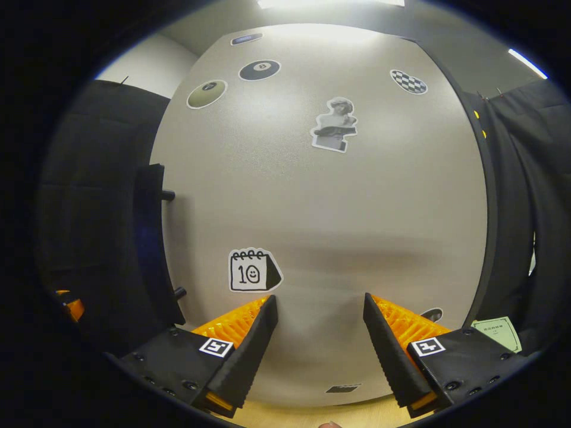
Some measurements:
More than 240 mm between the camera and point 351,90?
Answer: No
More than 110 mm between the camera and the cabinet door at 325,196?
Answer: Yes
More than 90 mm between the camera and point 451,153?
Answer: Yes
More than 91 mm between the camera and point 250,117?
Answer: Yes
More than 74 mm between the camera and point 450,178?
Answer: Yes
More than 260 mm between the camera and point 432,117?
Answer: No
